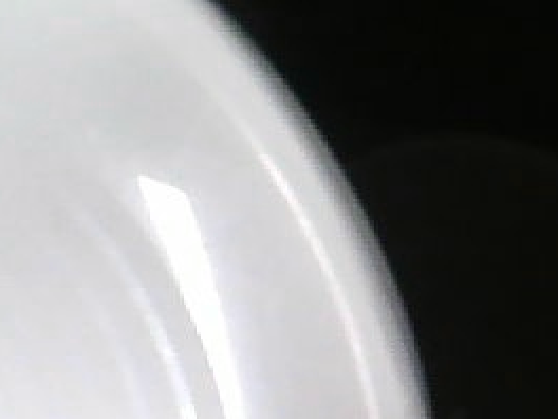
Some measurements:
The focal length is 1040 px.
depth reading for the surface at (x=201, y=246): 13.3 centimetres
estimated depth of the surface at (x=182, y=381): 13.7 centimetres
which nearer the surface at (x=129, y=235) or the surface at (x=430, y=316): the surface at (x=129, y=235)
